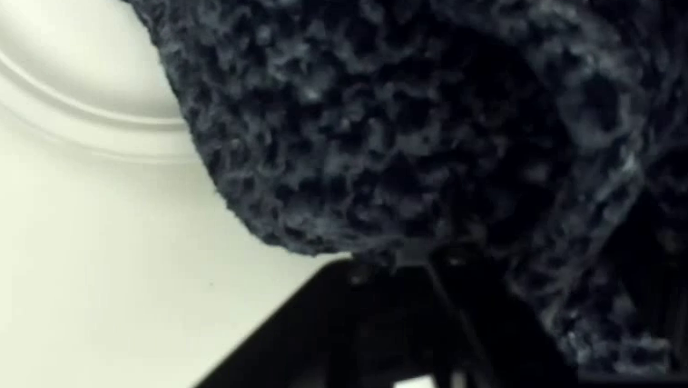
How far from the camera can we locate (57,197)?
0.830 ft

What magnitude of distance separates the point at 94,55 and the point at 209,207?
0.215 ft

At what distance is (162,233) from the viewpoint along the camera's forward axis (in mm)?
252

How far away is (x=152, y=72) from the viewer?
0.238 meters

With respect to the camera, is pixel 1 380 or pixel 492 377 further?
pixel 1 380

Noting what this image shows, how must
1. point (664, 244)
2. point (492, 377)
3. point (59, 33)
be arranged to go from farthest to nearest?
point (59, 33)
point (664, 244)
point (492, 377)

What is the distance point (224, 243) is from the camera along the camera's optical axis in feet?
0.819

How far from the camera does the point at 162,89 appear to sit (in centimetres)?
23.9

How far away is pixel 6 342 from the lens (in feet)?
0.874

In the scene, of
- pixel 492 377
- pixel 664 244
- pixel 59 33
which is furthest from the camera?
pixel 59 33

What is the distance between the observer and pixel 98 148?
9.73 inches

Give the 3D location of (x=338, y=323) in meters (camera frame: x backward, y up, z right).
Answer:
(-0.108, -0.020, -0.001)

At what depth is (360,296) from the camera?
0.114m

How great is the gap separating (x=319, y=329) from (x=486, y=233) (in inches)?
2.06

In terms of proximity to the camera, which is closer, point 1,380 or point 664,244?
point 664,244

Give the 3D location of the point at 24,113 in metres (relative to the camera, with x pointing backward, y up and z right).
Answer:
(-0.247, 0.029, -0.111)

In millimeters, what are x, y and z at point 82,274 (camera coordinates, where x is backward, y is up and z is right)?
(-258, -29, -94)

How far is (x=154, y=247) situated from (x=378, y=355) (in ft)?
0.501

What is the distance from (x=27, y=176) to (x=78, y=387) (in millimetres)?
81

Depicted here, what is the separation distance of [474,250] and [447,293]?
0.057 feet

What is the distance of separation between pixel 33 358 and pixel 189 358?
5.8 centimetres

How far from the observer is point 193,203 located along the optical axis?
0.813 feet
